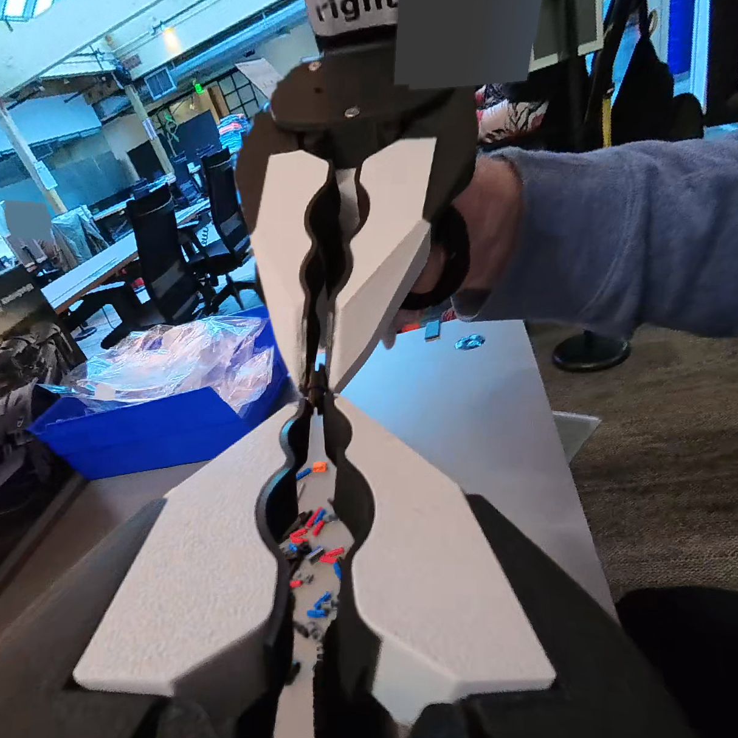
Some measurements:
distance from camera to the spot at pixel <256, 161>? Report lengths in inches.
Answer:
About 7.9in.
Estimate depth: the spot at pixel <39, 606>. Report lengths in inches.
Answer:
Close to 2.5in.
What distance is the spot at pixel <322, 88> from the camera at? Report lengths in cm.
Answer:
Around 21.6cm.
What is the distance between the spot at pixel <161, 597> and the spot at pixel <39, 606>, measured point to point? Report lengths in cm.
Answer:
The distance is about 1.8cm.
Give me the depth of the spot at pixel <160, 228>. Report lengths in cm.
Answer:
Roughly 242.8cm from the viewpoint.
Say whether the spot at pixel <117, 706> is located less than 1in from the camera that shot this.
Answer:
No.
